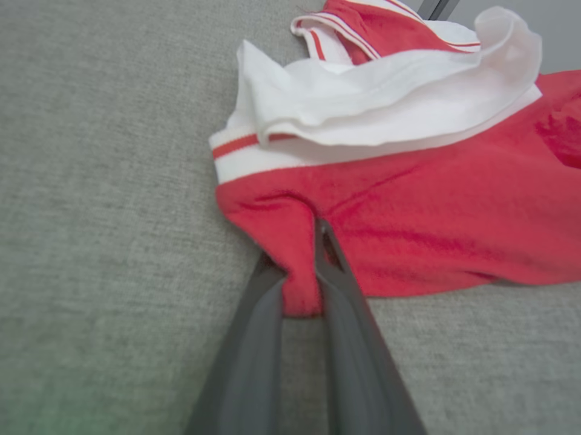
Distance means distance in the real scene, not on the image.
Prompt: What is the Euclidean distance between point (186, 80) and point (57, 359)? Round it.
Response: 4 in

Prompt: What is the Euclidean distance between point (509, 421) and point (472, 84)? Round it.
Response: 5 in

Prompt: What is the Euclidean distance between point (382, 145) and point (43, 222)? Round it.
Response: 4 in

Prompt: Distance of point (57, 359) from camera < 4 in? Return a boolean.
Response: true

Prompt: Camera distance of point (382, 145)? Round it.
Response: 4 in

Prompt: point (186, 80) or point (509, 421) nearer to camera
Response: point (509, 421)

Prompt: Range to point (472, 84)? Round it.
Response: 4 in

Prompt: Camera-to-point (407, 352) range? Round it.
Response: 3 in

